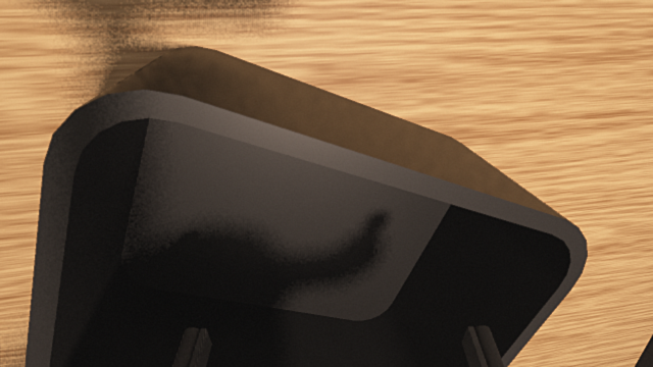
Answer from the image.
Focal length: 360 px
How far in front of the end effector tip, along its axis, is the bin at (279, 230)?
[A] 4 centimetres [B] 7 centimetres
[B]

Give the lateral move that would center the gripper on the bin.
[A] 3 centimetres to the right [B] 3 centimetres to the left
[B]

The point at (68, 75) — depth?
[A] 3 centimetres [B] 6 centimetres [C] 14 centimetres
[C]

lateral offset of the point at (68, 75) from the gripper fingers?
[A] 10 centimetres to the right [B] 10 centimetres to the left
[B]

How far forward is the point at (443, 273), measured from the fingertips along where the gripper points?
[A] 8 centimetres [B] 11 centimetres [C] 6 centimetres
[C]

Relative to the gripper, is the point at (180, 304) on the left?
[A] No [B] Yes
[B]

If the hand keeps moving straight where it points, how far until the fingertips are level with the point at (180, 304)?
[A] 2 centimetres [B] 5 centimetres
[B]

